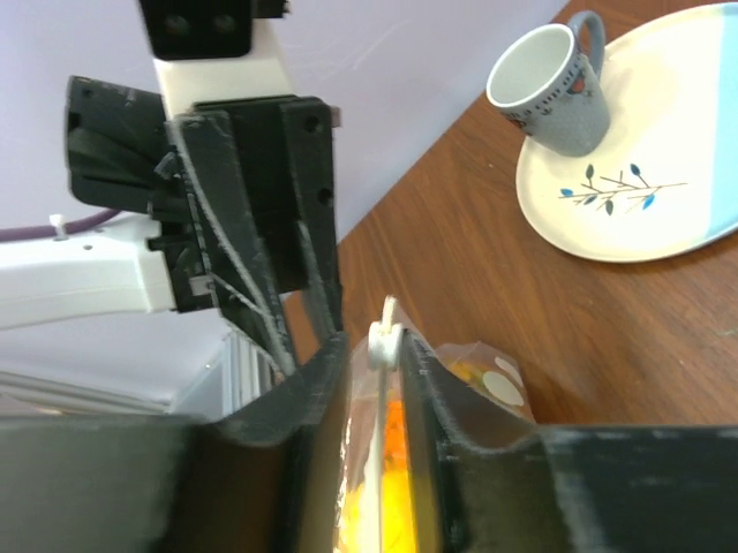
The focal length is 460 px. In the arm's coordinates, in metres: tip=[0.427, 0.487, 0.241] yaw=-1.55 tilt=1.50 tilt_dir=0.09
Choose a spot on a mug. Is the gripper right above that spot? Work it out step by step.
Mug: at (562, 92)
Spot straight below the gripper: (623, 453)
Gap right in the picture ~ 0.056 m, after correcting for the viewing angle (in raw pixels, the point is left of the landing spot)
Gap up in the picture ~ 0.211 m
Picture right, in the arm's axes = (cos(yaw), sin(yaw)) = (cos(-1.55), sin(-1.55)) = (0.021, -1.000)
Picture up, in the arm's axes = (-sin(yaw), cos(yaw)) = (1.000, 0.021)
Move = gap right * picture right + gap up * picture up = 0.056 * (0.021, -1.000) + 0.211 * (1.000, 0.021) = (0.212, -0.052) m
New position = tip + move = (0.427, 0.487) + (0.212, -0.052) = (0.639, 0.435) m
Length of the move = sqrt(0.212**2 + (-0.052)**2) = 0.218 m
Lined up (within 0.02 m)? 0.218 >= 0.02, so no
